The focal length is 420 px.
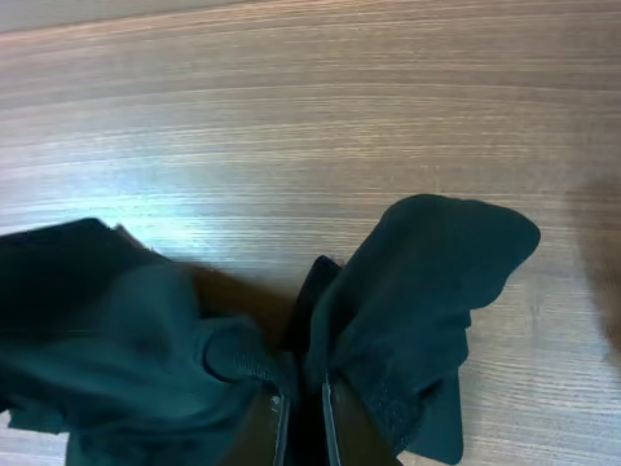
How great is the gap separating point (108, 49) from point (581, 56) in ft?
1.571

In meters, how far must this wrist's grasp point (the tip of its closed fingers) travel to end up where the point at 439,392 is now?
0.259

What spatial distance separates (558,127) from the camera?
0.356m

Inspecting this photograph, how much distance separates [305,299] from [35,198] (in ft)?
1.053

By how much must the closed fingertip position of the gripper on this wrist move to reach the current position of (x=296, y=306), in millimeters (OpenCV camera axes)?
(-12, 30, 277)

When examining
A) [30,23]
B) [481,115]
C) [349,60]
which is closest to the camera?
[481,115]

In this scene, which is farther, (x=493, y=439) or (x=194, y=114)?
(x=194, y=114)

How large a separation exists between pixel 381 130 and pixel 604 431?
300 millimetres

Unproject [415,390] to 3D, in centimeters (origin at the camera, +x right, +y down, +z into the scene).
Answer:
(7.6, 11.4, 30.3)

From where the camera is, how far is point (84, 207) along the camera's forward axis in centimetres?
43.8

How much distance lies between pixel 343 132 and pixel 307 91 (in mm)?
58

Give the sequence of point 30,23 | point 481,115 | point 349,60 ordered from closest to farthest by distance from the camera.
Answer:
point 481,115 < point 349,60 < point 30,23

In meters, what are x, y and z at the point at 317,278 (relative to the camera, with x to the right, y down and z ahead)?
(0.006, 0.040, 0.370)

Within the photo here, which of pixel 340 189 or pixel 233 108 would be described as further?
pixel 233 108

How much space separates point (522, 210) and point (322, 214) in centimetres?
17.0

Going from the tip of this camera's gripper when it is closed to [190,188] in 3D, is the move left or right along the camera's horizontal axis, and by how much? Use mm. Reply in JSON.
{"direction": "left", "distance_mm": 119}

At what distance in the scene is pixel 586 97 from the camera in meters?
0.355

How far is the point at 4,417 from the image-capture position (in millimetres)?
414

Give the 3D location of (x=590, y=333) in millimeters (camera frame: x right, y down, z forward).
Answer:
(220, 79, 325)

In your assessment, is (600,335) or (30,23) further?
(30,23)

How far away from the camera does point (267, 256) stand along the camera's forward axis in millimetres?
389

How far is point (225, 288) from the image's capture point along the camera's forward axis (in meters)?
0.392

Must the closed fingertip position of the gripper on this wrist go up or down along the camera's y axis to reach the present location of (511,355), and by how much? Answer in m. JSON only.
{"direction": "down", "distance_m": 0.063}

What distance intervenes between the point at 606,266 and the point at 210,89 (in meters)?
0.394

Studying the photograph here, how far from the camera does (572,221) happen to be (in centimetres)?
34.1

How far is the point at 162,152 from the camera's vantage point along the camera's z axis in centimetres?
43.1

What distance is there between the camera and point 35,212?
450 millimetres
